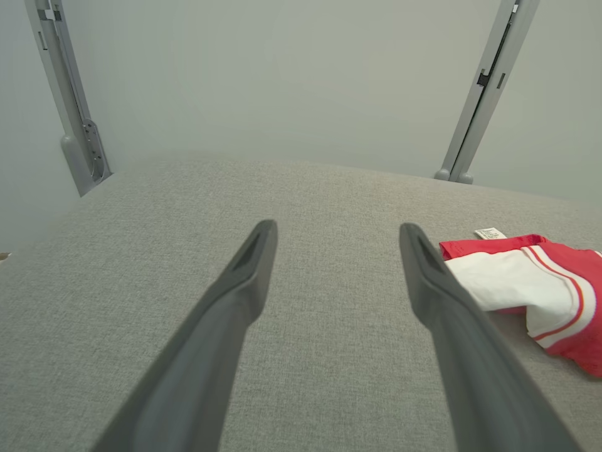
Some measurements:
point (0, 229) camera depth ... 24.9 inches.
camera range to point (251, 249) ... 3.6 inches.
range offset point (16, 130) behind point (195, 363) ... 22.2 inches.
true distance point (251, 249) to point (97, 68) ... 37.2 inches.
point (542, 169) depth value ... 29.9 inches.
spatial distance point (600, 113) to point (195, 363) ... 39.4 inches.
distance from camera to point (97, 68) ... 30.9 inches.
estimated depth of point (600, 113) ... 25.7 inches.
